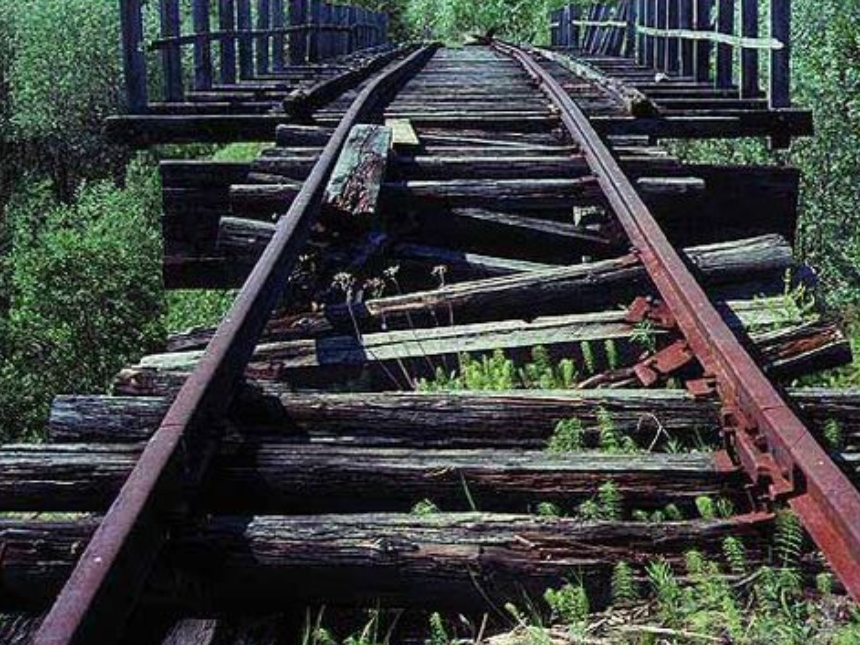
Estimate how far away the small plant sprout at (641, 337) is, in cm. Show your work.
Endpoints: (643, 321), (643, 352)
Actual size ≈ 9.7 cm
Apparent size = 352 − 321 = 31 px
Focal length ≈ 1190 px
Depth = focal length × actual size ÷ apparent size = 1190 × 9.7 ÷ 31 = 372.4 cm
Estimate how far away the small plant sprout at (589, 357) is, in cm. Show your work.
Endpoints: (585, 341), (593, 373)
Actual size ≈ 10.7 cm
Apparent size = √((593 − 585)² + (373 − 341)²) = 33 px
Depth = focal length × actual size ÷ apparent size = 1190 × 10.7 ÷ 33 = 385.8 cm
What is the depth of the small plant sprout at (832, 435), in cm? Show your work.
Endpoints: (829, 418), (837, 451)
Actual size ≈ 8.5 cm
Apparent size = √((837 − 829)² + (451 − 418)²) = 34 px
Depth = focal length × actual size ÷ apparent size = 1190 × 8.5 ÷ 34 = 297.5 cm
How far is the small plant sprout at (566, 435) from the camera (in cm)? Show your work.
Endpoints: (547, 443), (585, 443)
Actual size ≈ 9.7 cm
Apparent size = 585 − 547 = 38 px
Depth = focal length × actual size ÷ apparent size = 1190 × 9.7 ÷ 38 = 303.8 cm
